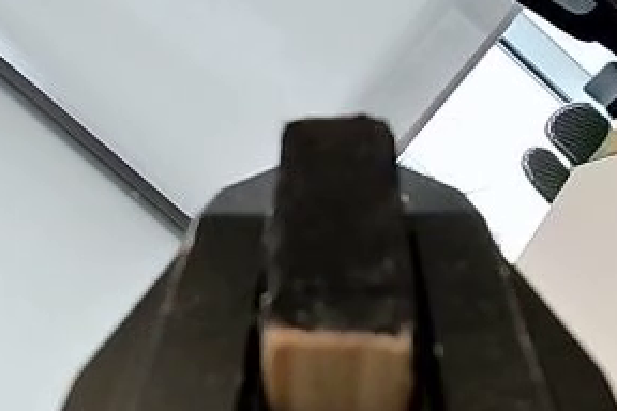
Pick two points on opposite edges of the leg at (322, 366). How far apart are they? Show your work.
Physical size ~ 1.5 cm
Opposite edges: (262, 366), (414, 366)
Size in pixels = 414 - 262 = 152 px
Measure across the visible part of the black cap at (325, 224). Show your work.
Physical size ~ 1.5 cm
Opposite edges: (271, 224), (403, 224)
Size in pixels = 403 - 271 = 132 px
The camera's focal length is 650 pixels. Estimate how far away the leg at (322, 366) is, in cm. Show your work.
Distance = focal length * physical size / size in pixels = 650 * 1.5 / 152 = 6.4 cm
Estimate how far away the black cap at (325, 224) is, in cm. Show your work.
Distance = focal length * physical size / size in pixels = 650 * 1.5 / 132 = 7.4 cm
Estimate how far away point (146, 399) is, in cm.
6.0
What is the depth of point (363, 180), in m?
0.078
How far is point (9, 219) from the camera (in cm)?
147.0
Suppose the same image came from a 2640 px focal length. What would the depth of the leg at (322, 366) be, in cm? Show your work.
Distance = focal length * physical size / size in pixels = 2640 * 1.5 / 152 = 26.1 cm
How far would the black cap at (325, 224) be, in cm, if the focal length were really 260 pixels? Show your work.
Distance = focal length * physical size / size in pixels = 260 * 1.5 / 132 = 3.0 cm
